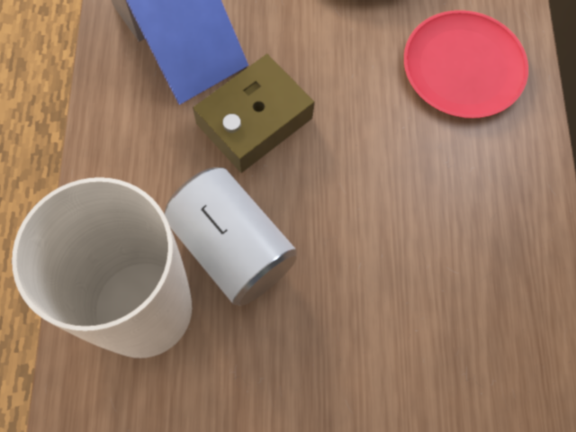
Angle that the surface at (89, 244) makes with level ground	88 deg
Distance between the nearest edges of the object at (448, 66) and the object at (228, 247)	21 centimetres
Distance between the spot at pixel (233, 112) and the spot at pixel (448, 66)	24 centimetres
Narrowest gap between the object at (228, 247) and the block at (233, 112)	2 centimetres
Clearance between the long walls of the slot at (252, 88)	1 centimetre
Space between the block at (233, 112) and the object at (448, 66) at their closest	11 centimetres
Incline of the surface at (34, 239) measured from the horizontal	89 deg
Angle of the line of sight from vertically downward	20 deg
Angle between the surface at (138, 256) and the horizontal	86 deg
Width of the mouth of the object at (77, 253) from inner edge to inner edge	10 centimetres
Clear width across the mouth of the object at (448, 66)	12 centimetres
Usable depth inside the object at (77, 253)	18 centimetres
